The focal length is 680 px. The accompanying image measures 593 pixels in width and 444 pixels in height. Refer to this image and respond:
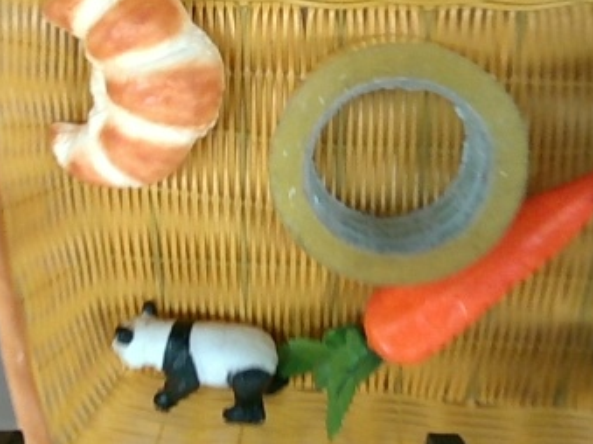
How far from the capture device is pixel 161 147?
0.31m

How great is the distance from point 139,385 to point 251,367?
80 millimetres

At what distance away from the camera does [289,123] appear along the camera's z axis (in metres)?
0.29

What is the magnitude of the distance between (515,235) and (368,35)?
119 millimetres

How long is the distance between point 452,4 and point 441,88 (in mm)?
59

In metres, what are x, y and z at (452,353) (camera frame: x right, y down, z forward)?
(0.086, 0.073, 0.380)

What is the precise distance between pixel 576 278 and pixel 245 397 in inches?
7.25

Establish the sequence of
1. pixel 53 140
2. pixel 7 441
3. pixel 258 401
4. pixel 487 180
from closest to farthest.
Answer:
pixel 7 441 < pixel 487 180 < pixel 53 140 < pixel 258 401

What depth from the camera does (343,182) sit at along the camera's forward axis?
0.35 meters

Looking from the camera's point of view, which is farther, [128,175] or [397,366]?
[397,366]

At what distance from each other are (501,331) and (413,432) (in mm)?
73

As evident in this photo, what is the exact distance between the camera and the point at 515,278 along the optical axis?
0.33 metres

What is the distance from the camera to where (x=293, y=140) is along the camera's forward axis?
0.30m

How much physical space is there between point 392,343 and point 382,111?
117 mm

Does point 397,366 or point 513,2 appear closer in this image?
point 513,2

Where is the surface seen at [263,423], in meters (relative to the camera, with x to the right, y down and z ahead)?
(-0.018, 0.110, 0.369)

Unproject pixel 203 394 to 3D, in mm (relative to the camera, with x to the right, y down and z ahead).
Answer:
(-52, 97, 379)

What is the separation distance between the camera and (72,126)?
12.87 inches

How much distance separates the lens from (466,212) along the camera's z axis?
0.31m

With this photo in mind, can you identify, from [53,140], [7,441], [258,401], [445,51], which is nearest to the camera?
[7,441]

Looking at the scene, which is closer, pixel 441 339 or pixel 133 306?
pixel 441 339

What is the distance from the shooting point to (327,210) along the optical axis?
325mm

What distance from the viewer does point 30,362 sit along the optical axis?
338 millimetres
